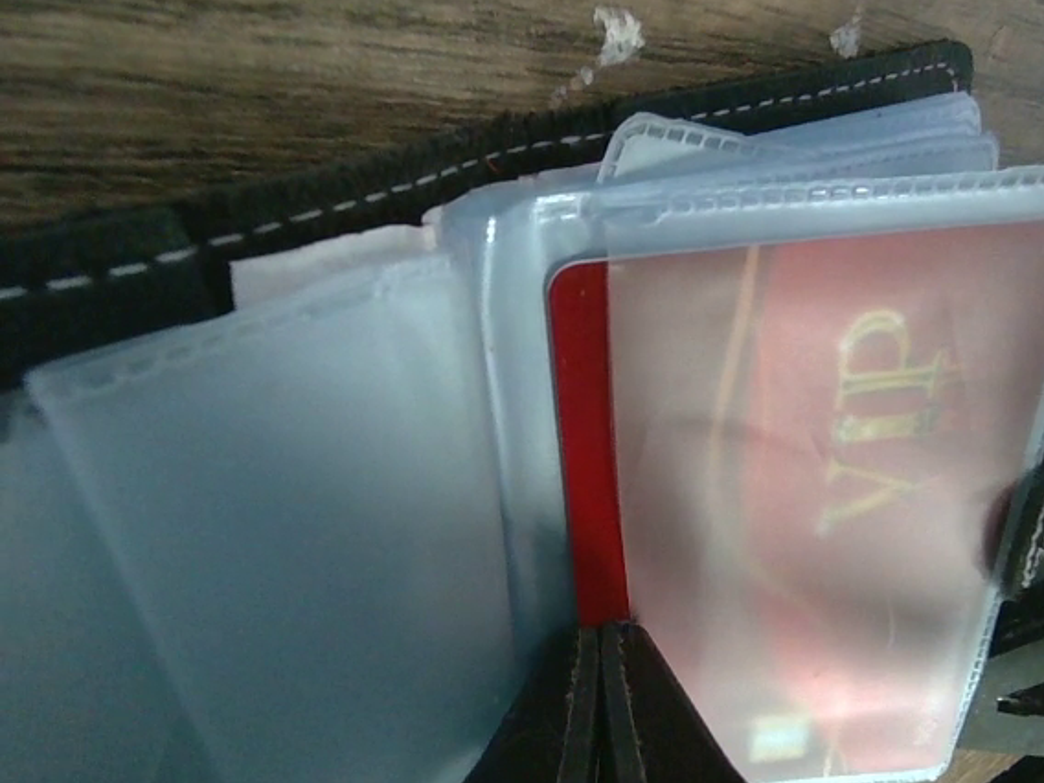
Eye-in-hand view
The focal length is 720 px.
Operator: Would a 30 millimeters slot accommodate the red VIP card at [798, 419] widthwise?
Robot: No
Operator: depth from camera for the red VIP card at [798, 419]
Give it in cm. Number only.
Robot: 7.8
